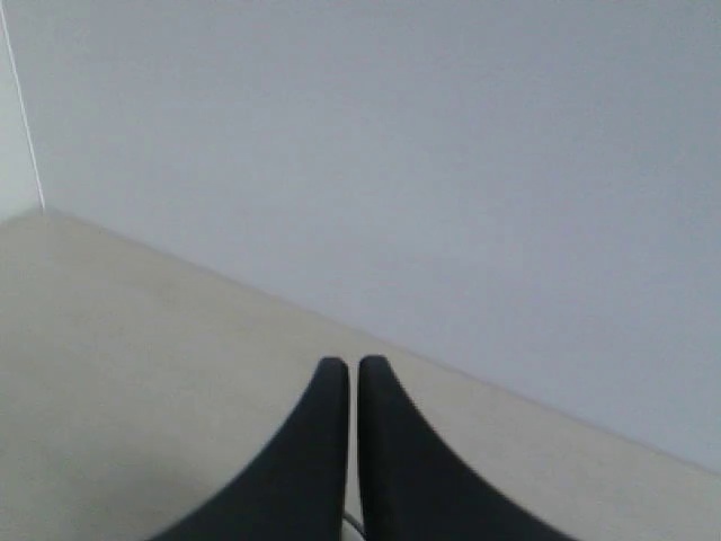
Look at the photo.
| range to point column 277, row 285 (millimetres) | 863 |
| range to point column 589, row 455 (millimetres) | 687 |
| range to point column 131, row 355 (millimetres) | 779 |
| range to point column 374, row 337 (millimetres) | 831 |
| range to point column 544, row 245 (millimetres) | 615 |
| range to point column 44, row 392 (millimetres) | 703 |
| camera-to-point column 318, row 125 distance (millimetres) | 678 |
